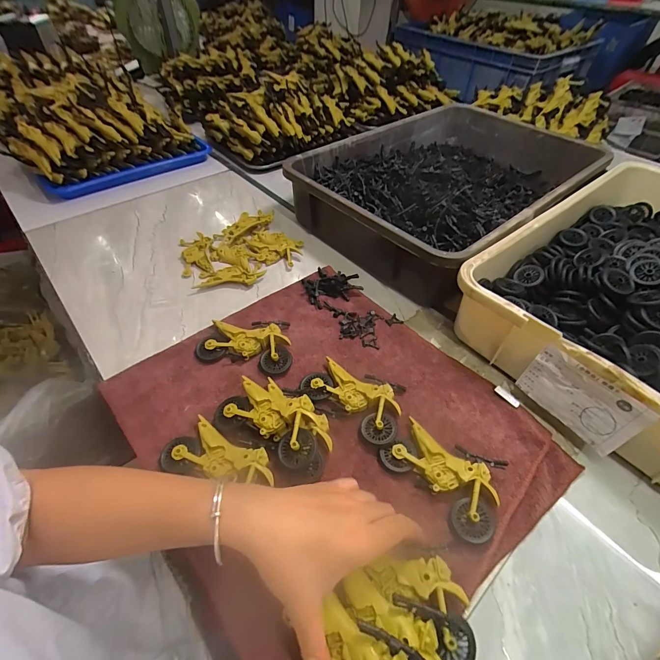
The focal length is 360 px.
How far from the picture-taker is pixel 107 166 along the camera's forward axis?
664 mm

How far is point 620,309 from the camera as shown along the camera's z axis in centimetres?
42.0

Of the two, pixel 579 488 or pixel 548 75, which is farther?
pixel 548 75

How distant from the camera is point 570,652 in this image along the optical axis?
0.270 meters

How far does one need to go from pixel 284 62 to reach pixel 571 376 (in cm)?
127.3

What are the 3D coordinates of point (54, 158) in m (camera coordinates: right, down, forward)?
(-0.468, -0.291, 0.606)

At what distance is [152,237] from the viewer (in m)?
0.598

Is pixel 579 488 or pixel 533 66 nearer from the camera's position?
pixel 579 488

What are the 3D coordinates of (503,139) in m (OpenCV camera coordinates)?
(0.363, -0.400, 0.749)

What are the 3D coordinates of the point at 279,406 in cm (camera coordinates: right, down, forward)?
(-5.0, 7.6, 35.3)

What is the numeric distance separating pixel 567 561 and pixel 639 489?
0.113 metres

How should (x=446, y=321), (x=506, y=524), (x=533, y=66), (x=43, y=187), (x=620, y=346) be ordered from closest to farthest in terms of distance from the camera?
(x=506, y=524), (x=620, y=346), (x=446, y=321), (x=43, y=187), (x=533, y=66)

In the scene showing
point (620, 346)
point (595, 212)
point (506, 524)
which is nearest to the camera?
point (506, 524)

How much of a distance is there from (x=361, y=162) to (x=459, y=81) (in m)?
0.632

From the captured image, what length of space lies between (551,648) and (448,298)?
14.37 inches

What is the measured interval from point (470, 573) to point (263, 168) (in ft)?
2.471

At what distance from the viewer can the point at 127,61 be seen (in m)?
1.119

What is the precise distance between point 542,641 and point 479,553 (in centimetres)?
7.0

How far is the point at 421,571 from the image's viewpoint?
0.902 feet

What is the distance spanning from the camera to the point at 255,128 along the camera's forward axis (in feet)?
2.443

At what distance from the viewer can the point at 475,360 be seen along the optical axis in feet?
1.476

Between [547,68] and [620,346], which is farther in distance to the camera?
[547,68]

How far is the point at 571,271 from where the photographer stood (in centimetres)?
46.7
